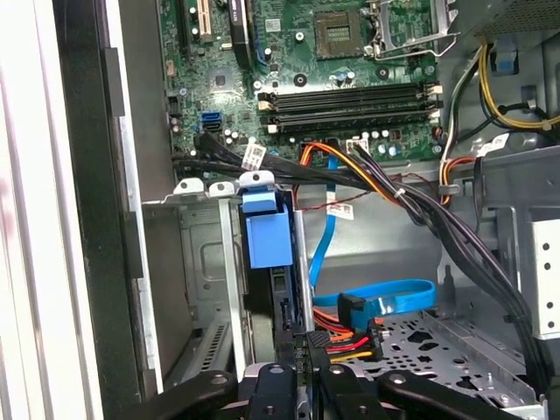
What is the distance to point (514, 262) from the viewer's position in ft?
0.780

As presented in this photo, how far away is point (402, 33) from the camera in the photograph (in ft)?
1.023

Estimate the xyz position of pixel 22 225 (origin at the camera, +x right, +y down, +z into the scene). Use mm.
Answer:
(-246, 11, 330)

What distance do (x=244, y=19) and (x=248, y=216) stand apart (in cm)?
15.3

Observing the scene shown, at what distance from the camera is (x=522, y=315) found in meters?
0.203

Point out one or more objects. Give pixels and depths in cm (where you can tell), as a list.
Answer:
- metal drive cage (203, 263): 33.0 cm
- disk (267, 234): 17.4 cm
- blue flat cable (394, 298)
- motherboard (350, 52): 31.2 cm

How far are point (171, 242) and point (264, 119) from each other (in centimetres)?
13.0

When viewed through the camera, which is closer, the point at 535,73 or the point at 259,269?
the point at 259,269

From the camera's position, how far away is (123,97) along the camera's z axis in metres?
0.161

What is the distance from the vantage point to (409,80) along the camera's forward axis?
316mm

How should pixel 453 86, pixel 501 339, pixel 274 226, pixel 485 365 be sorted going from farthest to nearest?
pixel 453 86, pixel 501 339, pixel 485 365, pixel 274 226

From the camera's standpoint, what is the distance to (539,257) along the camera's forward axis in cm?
17.4

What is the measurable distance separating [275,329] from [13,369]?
31.4 cm

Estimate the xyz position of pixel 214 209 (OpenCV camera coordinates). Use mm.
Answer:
(-59, -4, 328)

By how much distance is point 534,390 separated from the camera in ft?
0.613

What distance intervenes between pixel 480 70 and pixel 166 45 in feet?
0.908

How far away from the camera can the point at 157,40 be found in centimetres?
30.1

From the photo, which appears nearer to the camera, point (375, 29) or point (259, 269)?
point (259, 269)
